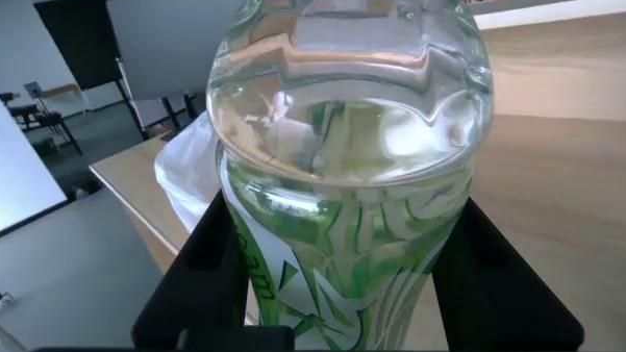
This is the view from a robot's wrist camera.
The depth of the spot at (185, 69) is 94.7 centimeters.
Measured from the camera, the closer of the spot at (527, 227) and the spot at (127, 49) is the spot at (527, 227).
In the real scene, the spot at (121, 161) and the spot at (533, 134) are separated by 95.2 centimeters, point to point.
